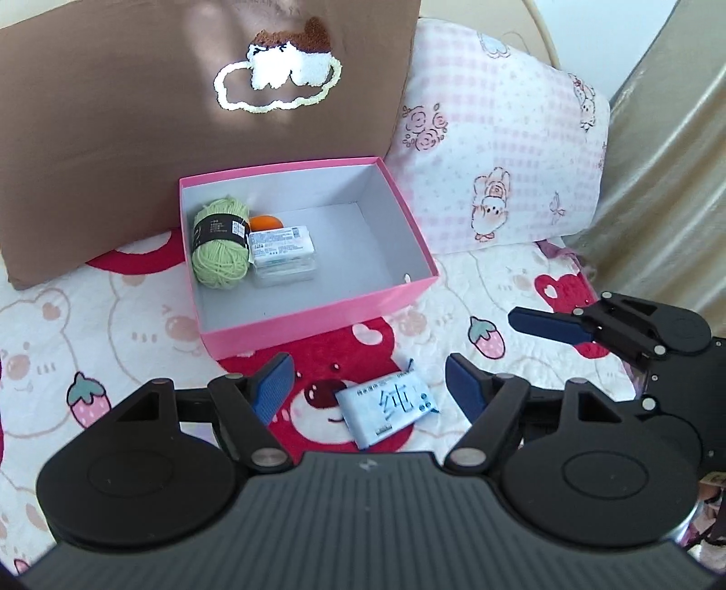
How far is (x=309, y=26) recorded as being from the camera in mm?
317

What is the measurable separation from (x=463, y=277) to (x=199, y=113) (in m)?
0.477

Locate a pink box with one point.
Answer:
(318, 325)

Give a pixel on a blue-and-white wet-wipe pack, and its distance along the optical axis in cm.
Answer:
[388, 409], 40.6 cm

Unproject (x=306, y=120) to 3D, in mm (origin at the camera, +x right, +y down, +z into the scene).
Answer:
(-76, -203, 393)

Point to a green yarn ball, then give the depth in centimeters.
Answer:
(220,248), 37.8 centimeters

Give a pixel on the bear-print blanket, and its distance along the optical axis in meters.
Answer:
(114, 318), 0.355 meters

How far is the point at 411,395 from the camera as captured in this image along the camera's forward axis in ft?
1.376

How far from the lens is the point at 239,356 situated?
0.399 meters

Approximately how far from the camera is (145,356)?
13.86 inches

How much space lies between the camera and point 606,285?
0.903m

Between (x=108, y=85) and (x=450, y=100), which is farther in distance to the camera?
(x=450, y=100)

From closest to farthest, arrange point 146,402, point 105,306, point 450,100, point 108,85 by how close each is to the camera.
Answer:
point 146,402 < point 108,85 < point 105,306 < point 450,100

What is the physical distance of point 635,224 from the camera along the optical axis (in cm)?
80.6

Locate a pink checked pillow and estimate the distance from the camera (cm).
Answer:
[499, 150], 53.2 cm

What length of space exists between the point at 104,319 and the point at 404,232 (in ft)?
1.423

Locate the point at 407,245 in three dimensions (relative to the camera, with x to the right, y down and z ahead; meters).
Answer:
(0.057, -0.049, 0.467)

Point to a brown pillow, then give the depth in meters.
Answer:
(159, 114), 0.305 meters

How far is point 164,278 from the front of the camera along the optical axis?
40.7 cm

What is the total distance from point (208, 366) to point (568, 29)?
918mm

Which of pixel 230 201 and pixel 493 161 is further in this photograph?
pixel 493 161

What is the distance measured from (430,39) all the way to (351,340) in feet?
1.501

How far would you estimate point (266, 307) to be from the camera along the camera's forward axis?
438 mm
